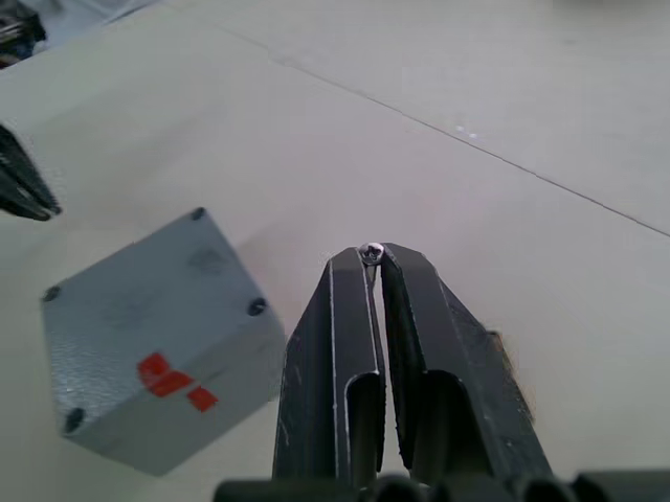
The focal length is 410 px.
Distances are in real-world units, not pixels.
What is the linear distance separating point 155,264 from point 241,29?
412mm

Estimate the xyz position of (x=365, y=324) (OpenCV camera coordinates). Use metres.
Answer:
(0.005, 0.013, 0.067)

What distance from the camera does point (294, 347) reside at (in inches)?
2.67

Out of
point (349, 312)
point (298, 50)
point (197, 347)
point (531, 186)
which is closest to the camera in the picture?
point (349, 312)

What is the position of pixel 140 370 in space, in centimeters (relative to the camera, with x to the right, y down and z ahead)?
(-6.5, 4.1, 13.7)

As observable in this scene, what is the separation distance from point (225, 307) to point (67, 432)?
6.1 centimetres

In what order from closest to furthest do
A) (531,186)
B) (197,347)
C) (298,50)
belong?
(197,347)
(531,186)
(298,50)

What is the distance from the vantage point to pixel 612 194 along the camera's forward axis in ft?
0.725

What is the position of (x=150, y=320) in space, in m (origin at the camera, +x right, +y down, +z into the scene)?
(-0.067, 0.027, 0.149)

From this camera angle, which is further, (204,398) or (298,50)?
(298,50)

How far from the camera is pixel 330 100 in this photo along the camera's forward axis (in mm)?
347

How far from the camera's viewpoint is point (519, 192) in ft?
0.782

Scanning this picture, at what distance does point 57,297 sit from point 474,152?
246 millimetres

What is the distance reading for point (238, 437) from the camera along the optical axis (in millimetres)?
179

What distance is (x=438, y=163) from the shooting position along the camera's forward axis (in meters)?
0.270

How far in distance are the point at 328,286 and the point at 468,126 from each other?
253mm

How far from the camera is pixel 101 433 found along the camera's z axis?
0.439ft

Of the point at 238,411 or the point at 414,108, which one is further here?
the point at 414,108

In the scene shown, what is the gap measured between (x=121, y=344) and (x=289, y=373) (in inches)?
4.20

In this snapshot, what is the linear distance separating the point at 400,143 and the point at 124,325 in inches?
8.46

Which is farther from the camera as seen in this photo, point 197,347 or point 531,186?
point 531,186

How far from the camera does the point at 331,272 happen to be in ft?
0.264

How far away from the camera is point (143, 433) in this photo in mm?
147
